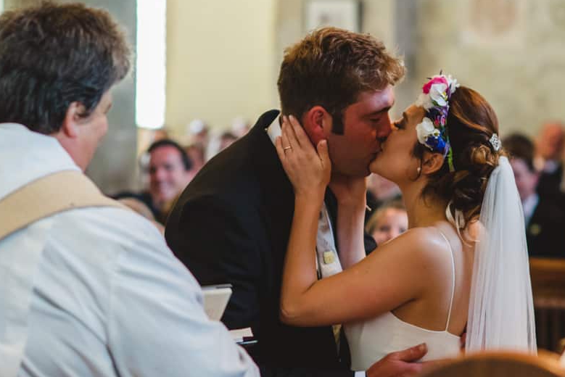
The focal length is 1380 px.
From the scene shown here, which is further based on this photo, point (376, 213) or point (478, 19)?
point (478, 19)

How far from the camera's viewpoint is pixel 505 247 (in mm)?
2936

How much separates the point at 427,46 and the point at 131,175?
280 inches

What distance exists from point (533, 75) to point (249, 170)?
10968 millimetres

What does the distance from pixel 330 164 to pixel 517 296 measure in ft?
1.60

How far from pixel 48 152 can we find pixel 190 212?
31.1 inches

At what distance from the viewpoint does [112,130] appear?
281 inches

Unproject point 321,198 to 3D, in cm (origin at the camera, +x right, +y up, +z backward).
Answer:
(8, -2, -287)

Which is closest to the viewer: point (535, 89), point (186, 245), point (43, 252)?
point (43, 252)

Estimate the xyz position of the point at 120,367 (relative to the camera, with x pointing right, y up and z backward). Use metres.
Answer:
(-0.24, -0.27, -2.08)

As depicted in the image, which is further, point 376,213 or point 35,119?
point 376,213

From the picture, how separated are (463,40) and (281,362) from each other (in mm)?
11162

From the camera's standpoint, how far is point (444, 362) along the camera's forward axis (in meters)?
1.79

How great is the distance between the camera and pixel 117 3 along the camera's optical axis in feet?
22.7

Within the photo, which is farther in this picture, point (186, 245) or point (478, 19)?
point (478, 19)

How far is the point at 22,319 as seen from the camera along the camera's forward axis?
6.69ft

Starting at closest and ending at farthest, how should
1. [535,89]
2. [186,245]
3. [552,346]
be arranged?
1. [186,245]
2. [552,346]
3. [535,89]

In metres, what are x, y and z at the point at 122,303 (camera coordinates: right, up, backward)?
(-0.24, -0.17, -2.04)

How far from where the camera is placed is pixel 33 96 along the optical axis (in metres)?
2.16

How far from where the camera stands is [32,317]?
2.05 metres

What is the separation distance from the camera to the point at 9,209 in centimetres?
206

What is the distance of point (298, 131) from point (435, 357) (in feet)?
1.86

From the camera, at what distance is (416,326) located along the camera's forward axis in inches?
117
